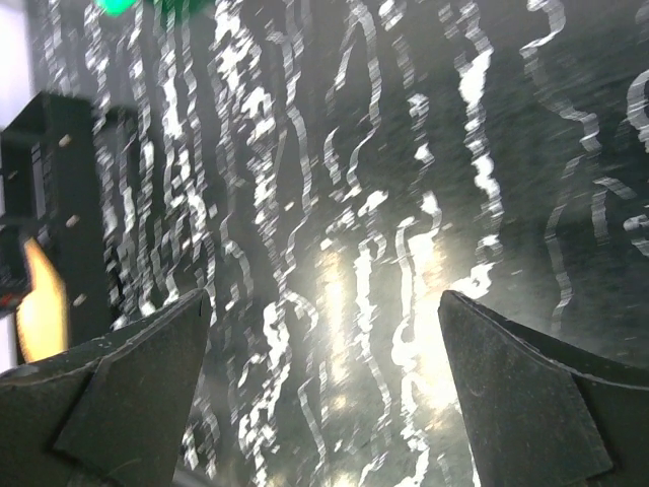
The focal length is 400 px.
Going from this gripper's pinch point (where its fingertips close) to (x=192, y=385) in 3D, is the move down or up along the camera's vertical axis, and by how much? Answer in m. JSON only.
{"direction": "down", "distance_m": 0.026}

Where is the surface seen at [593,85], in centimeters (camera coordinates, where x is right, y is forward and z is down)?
(13.8, 20.4, -8.4)

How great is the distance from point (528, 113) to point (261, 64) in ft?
0.74

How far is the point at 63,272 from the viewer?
45.8cm

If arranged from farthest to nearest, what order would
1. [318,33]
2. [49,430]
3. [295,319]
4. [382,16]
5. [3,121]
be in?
[3,121] > [295,319] > [318,33] > [382,16] > [49,430]

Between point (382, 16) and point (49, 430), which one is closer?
point (49, 430)

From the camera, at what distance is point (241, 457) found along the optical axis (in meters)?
0.40

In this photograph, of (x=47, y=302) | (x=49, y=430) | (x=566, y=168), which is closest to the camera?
(x=49, y=430)

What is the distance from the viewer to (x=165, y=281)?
0.46 metres

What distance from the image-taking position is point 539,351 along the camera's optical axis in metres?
0.09

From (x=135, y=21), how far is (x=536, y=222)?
0.48 meters

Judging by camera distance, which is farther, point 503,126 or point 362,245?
point 362,245

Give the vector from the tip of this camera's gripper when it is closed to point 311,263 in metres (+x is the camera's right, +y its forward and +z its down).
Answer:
(-0.012, 0.177, -0.007)

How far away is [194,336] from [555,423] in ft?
0.34

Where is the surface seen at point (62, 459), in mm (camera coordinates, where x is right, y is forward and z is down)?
(-46, 67, 36)

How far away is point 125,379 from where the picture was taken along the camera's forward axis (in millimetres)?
87

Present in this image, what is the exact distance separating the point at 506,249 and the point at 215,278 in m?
0.28

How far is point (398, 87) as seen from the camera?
0.27 m

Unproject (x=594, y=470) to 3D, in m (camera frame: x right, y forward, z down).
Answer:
(0.045, 0.067, 0.038)

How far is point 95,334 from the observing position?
48.3cm

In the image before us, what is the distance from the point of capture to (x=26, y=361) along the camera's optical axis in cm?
63.1

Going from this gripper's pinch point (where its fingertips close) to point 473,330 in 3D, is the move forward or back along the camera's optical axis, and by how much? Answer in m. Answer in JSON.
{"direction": "back", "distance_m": 0.034}

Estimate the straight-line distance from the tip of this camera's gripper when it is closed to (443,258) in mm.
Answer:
135

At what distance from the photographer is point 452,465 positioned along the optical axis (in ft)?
0.87

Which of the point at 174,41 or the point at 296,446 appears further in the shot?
the point at 174,41

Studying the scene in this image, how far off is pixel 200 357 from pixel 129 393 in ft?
0.17

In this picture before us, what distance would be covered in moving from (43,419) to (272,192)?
0.963 ft
